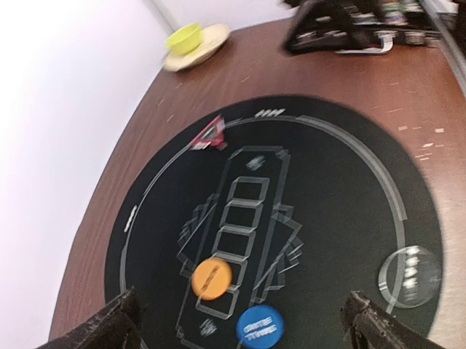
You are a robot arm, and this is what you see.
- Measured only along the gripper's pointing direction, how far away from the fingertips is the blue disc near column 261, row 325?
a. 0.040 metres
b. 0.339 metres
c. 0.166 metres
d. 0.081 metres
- d. 0.081 metres
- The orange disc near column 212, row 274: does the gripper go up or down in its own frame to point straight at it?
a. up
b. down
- b. down
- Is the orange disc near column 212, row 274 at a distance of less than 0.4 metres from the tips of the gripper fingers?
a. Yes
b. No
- a. Yes
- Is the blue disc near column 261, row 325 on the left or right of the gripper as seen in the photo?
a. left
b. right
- b. right
